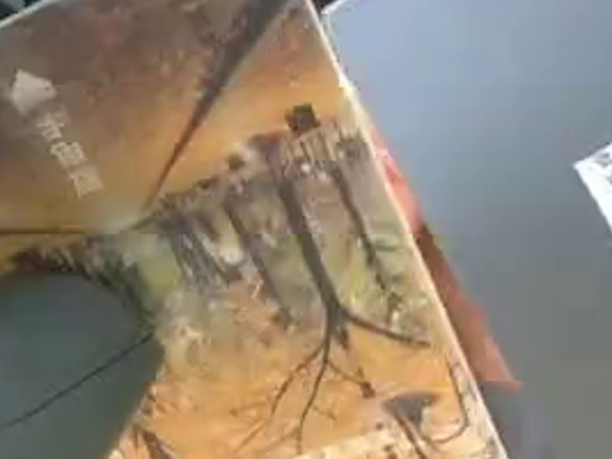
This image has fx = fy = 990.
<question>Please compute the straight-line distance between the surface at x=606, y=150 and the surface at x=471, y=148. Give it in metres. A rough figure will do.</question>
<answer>0.03 metres.</answer>
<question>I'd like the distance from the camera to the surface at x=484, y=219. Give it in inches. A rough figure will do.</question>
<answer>11 inches.</answer>
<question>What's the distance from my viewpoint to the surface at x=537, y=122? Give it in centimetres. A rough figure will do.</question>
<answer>27 centimetres.</answer>
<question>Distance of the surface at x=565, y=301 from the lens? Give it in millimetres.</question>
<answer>263 millimetres.</answer>
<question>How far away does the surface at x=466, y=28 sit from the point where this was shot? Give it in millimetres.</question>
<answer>273 millimetres.</answer>
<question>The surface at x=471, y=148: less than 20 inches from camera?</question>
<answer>Yes.</answer>
